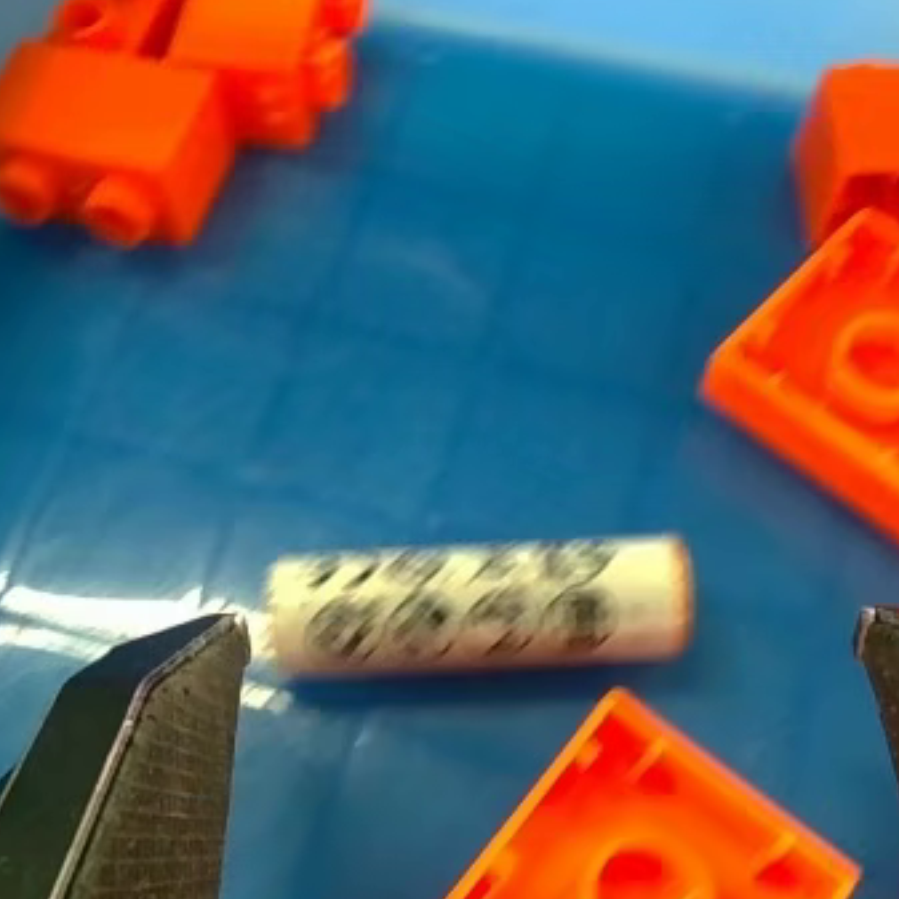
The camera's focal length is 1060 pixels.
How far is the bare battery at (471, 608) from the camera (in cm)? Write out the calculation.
Actual size ≈ 1.6 cm
Edge pixels: (468, 544), (474, 669)
Apparent size = √((474 − 468)² + (669 − 544)²) = 125 px
Distance = focal length × actual size / apparent size = 1060 × 1.6 / 125 = 13.6 cm
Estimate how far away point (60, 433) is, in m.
0.16
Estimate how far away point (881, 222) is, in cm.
14.8
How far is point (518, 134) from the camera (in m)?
0.18
